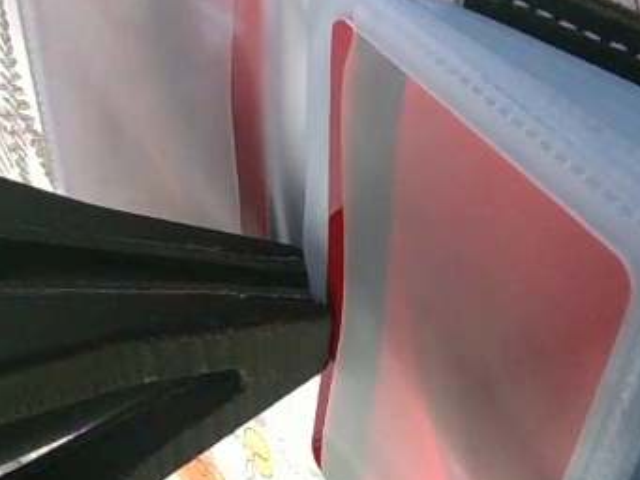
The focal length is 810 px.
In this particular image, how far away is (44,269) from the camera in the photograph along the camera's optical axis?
0.115 meters

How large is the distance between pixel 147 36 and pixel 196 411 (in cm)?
5.9

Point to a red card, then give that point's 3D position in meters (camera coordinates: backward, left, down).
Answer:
[488,334], at (-0.088, -0.019, 0.011)

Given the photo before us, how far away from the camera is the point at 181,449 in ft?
0.413

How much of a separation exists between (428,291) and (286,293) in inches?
1.32

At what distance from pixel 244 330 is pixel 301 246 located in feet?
0.062

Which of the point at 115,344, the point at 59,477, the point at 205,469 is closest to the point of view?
the point at 115,344

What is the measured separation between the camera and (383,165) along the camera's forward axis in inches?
3.86

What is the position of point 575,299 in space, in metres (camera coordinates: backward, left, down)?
(-0.074, -0.024, 0.006)

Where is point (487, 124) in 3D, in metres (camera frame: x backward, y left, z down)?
(-0.080, -0.017, -0.011)

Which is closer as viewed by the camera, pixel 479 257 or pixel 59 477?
pixel 479 257

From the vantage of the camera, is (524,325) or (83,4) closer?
(524,325)

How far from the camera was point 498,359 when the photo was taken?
0.088 meters

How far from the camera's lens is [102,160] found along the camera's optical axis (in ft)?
0.523

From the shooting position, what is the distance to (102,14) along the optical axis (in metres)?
0.139

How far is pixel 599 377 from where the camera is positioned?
74mm

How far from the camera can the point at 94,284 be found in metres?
0.109
